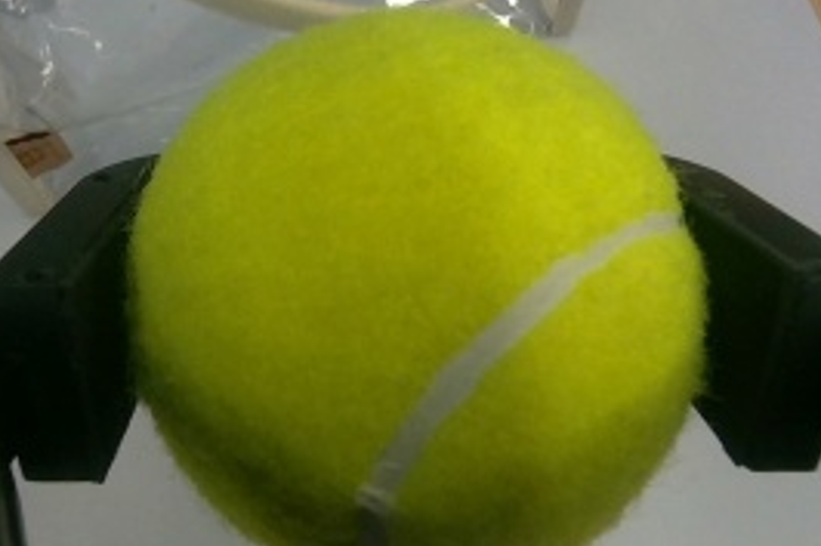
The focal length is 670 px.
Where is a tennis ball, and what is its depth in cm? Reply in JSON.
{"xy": [418, 273], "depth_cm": 6.4}
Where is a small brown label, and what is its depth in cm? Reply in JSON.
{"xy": [41, 152], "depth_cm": 24.7}
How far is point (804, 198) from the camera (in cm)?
28.9
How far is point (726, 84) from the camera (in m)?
0.295
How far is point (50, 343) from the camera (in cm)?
7.2
